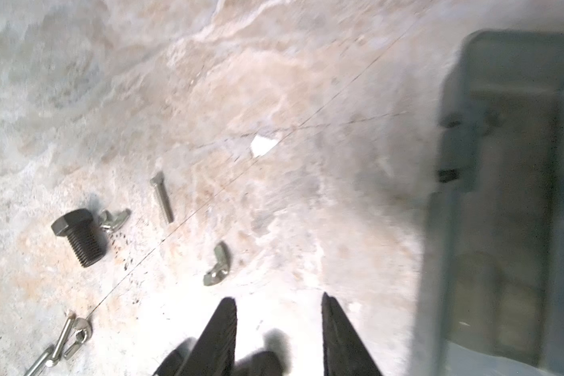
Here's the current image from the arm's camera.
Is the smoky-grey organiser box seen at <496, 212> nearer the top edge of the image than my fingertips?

Yes.

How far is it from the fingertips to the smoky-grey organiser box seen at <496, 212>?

Around 0.149 m, I'd say.

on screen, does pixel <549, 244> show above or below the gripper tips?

Pixel <549, 244> appears above the gripper tips in the picture.

